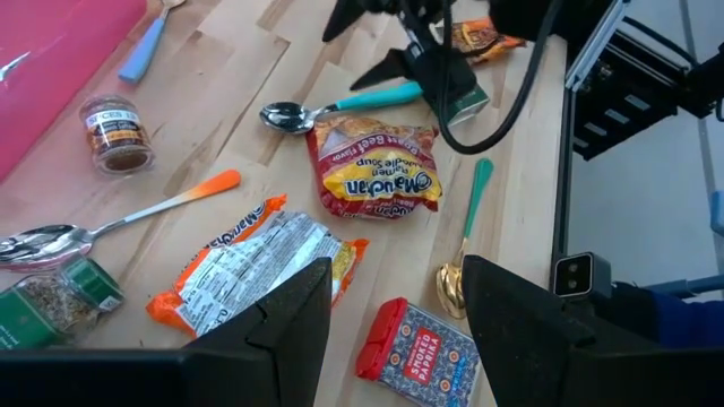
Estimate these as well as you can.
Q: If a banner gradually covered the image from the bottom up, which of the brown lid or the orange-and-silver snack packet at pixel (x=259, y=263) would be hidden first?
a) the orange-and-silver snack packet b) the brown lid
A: a) the orange-and-silver snack packet
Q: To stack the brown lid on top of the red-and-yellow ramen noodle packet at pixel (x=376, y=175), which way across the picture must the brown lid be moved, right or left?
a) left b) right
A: b) right
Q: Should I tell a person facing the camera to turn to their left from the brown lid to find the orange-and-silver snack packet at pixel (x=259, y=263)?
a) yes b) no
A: a) yes
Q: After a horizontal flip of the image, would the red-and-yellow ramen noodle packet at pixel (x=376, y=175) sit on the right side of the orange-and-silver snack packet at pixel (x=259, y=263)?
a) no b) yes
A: a) no
